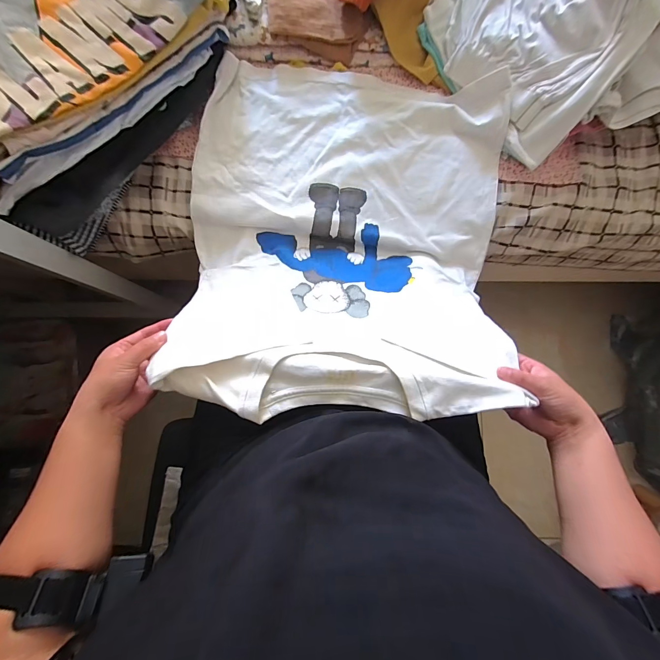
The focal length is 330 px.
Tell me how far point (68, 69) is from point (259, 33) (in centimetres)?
28.6

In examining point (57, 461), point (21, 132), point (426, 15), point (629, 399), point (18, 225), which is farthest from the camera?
point (629, 399)

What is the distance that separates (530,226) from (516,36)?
10.91 inches

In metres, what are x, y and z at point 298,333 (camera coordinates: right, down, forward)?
(-0.039, 0.004, 0.413)

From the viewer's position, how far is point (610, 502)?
31.7cm

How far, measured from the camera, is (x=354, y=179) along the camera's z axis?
528 mm

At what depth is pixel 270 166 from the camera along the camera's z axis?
1.723 feet

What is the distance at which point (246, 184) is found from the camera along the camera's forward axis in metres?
0.520

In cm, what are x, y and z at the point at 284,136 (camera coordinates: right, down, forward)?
(-7.4, -31.3, 52.9)

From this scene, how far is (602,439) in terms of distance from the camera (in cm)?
34.9

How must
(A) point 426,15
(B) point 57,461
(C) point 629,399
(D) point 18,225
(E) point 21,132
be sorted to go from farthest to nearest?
(C) point 629,399
(A) point 426,15
(D) point 18,225
(E) point 21,132
(B) point 57,461

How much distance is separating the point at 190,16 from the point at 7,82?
9.37 inches

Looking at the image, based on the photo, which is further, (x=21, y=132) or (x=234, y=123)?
(x=234, y=123)

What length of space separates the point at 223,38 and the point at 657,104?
663 mm

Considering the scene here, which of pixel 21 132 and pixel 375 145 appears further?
pixel 375 145

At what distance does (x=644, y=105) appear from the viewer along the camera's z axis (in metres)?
0.488

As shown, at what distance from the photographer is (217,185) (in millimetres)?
514

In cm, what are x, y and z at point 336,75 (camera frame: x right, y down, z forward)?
(1.1, -41.8, 53.7)

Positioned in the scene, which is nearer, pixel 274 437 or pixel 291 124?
pixel 274 437

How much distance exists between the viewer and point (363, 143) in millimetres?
528

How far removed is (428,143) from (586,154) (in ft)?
0.911

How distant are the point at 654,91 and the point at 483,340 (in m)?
0.462

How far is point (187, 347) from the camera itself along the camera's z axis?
0.378 meters
